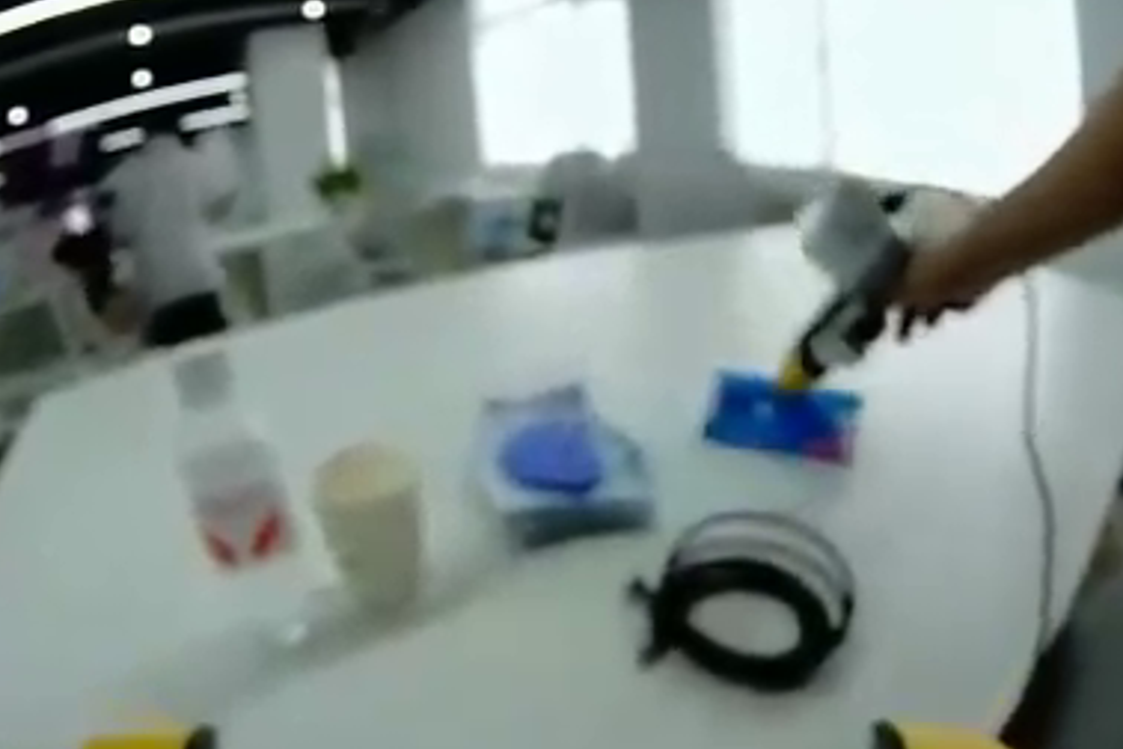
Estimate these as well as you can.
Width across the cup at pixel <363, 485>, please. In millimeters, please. 56 millimetres
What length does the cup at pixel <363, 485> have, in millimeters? 102 millimetres
